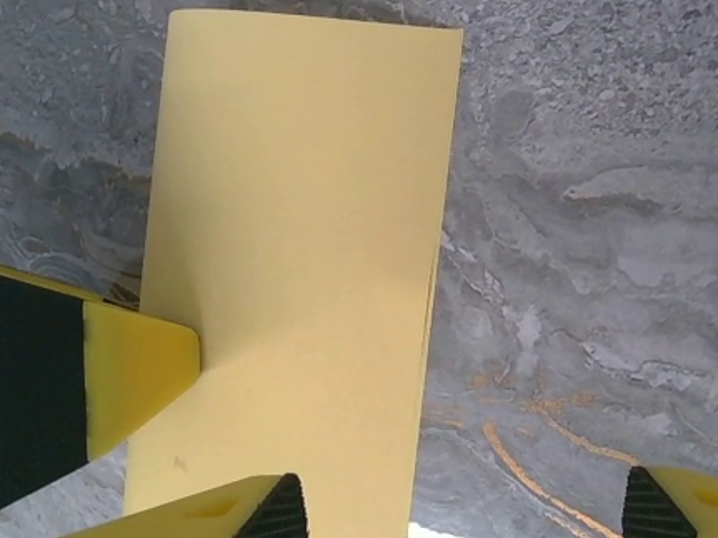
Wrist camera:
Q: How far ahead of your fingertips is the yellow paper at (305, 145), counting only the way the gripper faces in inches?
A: Still 4.1 inches.
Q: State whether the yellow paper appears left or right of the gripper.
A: Pretty sure it's left.
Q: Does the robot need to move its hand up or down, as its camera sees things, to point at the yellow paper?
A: Looks like up.
